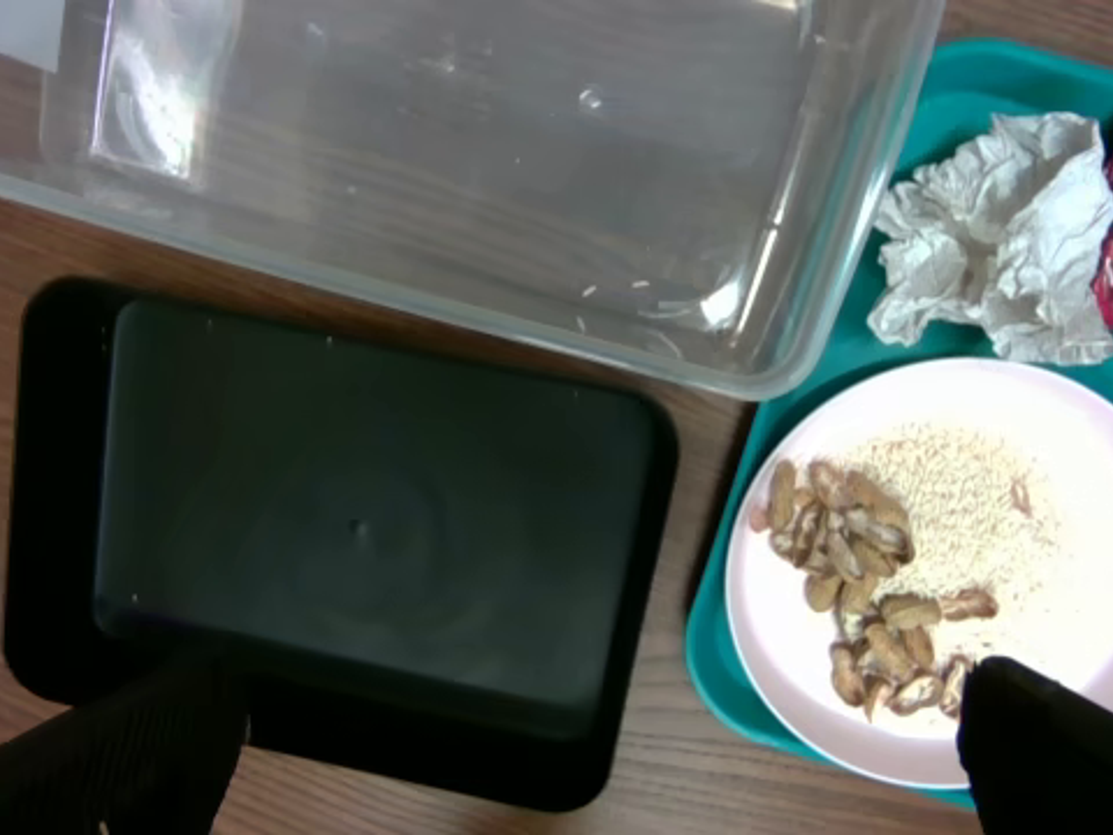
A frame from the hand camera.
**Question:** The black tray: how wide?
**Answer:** Approximately 18.3cm

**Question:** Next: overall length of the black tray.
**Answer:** Approximately 27.6cm

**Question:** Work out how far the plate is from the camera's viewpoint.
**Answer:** Approximately 30.4cm

